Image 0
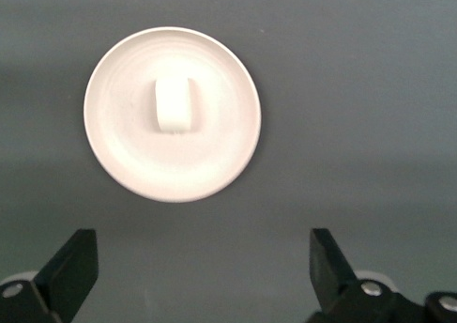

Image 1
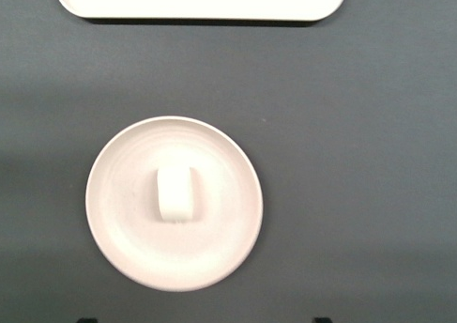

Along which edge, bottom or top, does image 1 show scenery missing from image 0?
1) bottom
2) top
2)
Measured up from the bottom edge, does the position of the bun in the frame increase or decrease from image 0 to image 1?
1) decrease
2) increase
1)
